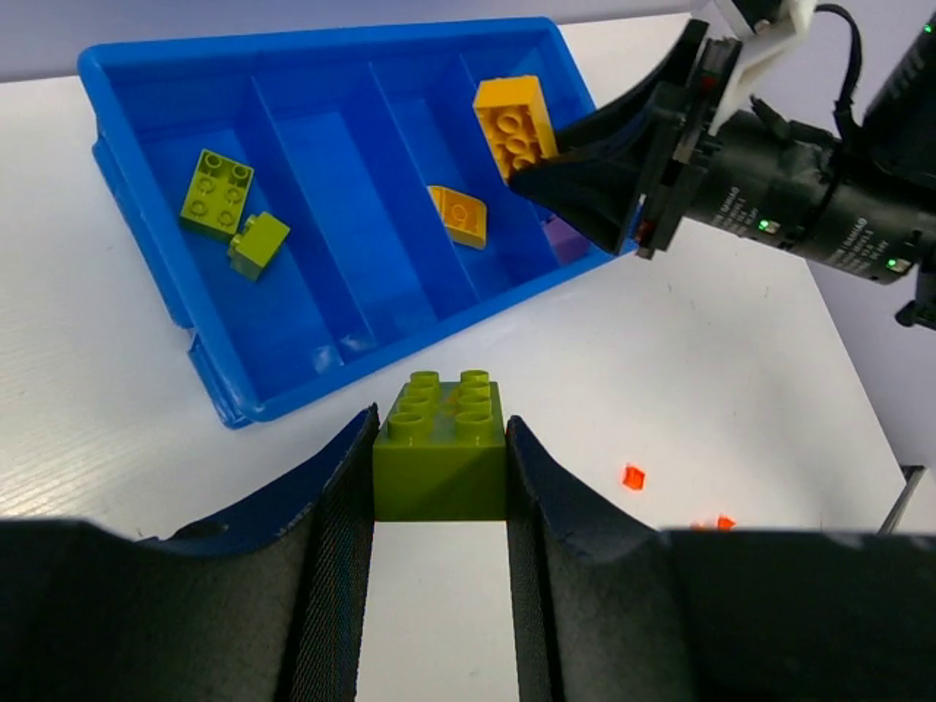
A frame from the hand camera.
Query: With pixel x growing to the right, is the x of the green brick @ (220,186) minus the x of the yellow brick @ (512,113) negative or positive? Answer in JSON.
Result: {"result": "negative"}
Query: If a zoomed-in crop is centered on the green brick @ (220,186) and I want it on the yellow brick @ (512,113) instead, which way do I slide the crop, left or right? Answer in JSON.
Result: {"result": "right"}
